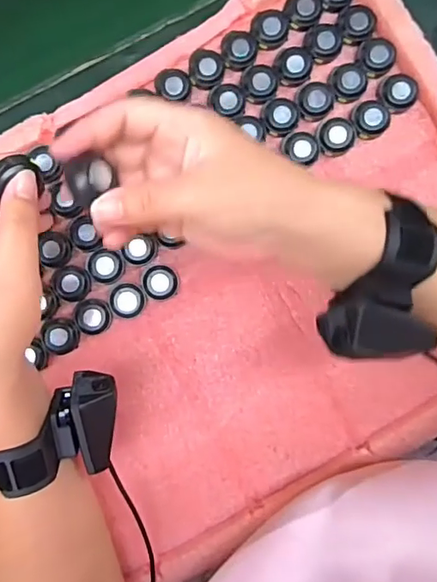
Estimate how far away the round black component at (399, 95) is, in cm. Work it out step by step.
Endpoints: (379, 93), (418, 93)
Physical size ≈ 3.1 cm
Apparent size = 418 − 379 = 39 px
Focal length ≈ 520 px
Depth = focal length × physical size ÷ apparent size = 520 × 3.1 ÷ 39 = 41.3 cm
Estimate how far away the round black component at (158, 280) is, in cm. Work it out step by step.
Endpoints: (142, 282), (178, 282)
Physical size ≈ 2.9 cm
Apparent size = 178 − 142 = 36 px
Depth = focal length × physical size ÷ apparent size = 520 × 2.9 ÷ 36 = 41.9 cm
